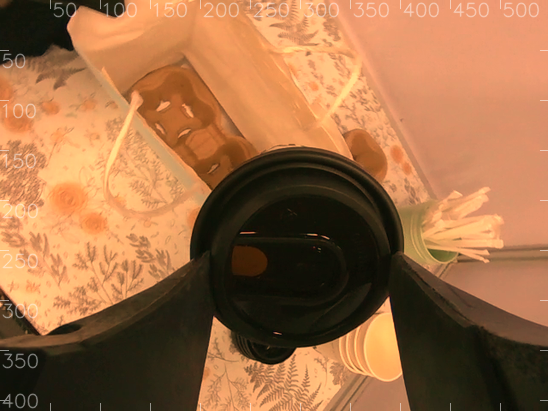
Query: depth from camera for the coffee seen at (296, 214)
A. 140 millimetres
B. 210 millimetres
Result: A. 140 millimetres
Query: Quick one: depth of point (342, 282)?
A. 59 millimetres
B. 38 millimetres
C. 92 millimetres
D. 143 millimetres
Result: D. 143 millimetres
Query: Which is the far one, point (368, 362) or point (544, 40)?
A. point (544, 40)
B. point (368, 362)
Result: A. point (544, 40)
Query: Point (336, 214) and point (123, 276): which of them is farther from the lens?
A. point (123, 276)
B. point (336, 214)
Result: A. point (123, 276)
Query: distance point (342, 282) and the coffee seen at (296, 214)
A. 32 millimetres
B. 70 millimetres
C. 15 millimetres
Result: A. 32 millimetres
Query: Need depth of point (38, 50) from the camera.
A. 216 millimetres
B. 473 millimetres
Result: B. 473 millimetres
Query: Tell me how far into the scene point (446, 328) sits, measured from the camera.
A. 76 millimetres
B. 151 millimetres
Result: A. 76 millimetres
